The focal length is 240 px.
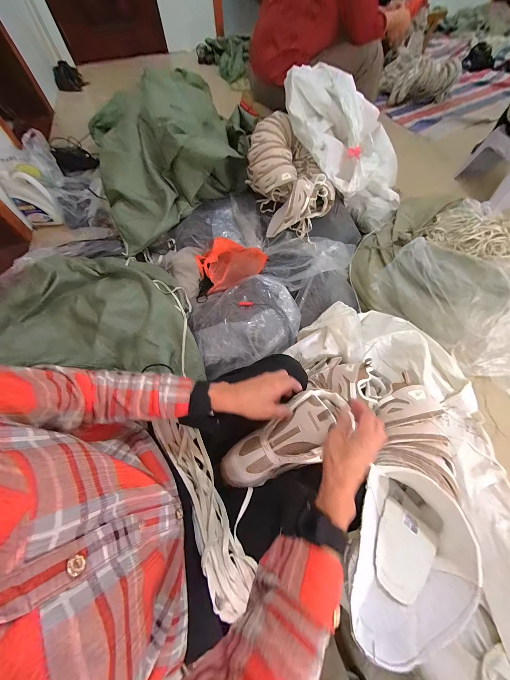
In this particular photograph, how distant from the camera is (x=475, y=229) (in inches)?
34.05

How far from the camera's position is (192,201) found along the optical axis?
1054 mm

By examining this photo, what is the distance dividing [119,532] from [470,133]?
8.576 ft

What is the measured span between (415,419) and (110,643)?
50.9 centimetres

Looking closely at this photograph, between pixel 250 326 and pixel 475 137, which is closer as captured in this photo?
pixel 250 326

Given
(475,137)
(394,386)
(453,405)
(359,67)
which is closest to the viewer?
(394,386)

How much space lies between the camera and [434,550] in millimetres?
375

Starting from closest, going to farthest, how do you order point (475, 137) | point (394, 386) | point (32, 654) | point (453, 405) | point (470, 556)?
point (32, 654)
point (470, 556)
point (394, 386)
point (453, 405)
point (475, 137)

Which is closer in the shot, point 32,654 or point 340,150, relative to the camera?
point 32,654

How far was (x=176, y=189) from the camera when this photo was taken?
1.037m

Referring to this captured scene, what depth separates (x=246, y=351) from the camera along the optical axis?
729mm

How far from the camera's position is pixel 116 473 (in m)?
0.232

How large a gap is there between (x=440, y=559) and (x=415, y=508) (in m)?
0.094

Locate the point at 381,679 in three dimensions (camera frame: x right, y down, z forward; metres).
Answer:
(0.261, 0.701, 0.488)

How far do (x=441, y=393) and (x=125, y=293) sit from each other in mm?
1064

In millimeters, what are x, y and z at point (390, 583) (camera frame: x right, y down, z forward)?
(194, 348, 338)

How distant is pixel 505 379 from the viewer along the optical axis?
2.667 feet

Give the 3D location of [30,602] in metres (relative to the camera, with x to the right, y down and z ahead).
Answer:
(-0.127, 0.149, 0.134)

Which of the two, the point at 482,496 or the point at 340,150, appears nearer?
the point at 482,496

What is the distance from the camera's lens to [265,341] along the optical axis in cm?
76.7

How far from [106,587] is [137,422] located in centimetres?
25.5

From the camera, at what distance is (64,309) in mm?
779

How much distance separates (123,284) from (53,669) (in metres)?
0.853
